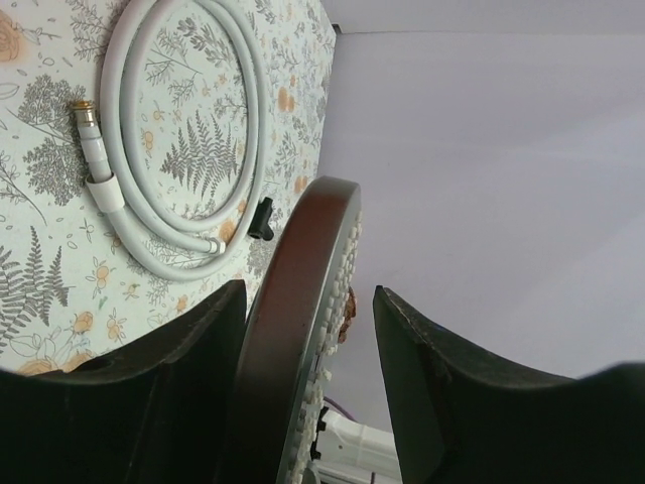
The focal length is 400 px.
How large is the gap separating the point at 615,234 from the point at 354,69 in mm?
648

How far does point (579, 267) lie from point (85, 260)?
85.6 cm

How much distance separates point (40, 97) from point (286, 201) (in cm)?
49.0

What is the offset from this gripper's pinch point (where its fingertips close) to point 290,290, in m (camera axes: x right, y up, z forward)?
(-0.005, 0.006, -0.041)

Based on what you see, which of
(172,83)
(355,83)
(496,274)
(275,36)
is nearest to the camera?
(172,83)

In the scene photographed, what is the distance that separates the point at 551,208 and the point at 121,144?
2.621 feet

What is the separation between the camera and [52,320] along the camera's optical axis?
30.1cm

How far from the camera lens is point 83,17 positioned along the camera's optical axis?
0.946 feet

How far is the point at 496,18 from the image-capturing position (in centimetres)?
78.3

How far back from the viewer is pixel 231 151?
0.522 metres

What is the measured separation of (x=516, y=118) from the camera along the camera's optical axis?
0.819 metres

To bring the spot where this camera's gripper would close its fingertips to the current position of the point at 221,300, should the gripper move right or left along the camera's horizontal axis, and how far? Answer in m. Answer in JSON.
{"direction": "left", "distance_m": 0.027}

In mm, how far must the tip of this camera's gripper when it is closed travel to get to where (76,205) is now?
247

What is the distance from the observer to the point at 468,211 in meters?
0.844

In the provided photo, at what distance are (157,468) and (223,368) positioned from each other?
4.4 centimetres

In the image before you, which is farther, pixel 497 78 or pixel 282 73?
pixel 497 78

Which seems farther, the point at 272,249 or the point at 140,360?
the point at 272,249

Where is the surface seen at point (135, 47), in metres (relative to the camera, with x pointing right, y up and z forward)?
(-0.147, 0.163, 0.322)

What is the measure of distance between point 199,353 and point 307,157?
0.757 m

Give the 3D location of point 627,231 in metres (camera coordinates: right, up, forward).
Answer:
(0.610, 0.028, 0.761)

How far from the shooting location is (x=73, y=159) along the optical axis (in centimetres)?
29.8

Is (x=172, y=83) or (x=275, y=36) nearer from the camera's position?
(x=172, y=83)

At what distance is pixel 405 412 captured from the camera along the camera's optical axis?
0.333 ft

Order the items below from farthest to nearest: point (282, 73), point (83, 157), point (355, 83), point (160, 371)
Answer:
point (355, 83) → point (282, 73) → point (83, 157) → point (160, 371)

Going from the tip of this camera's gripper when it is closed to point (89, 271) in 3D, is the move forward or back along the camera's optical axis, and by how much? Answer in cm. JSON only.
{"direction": "forward", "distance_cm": 17.8}

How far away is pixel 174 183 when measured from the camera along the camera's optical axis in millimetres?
418

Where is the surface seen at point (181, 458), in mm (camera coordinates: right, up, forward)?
(-28, -44, 81)
